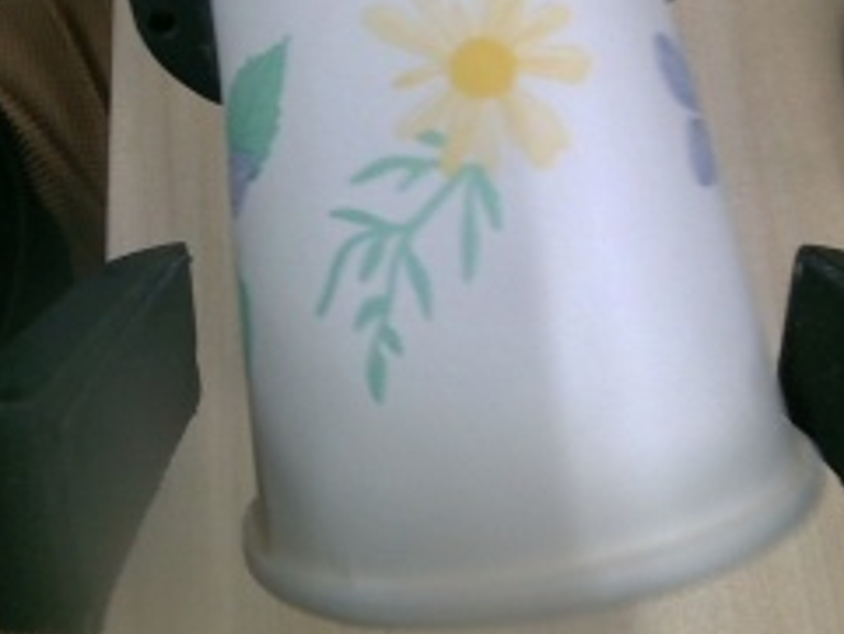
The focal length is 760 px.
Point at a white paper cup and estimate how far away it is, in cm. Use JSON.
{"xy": [530, 450], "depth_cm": 6.4}
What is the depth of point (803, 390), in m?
0.09
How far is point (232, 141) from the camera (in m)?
0.08
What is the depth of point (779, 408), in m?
0.07
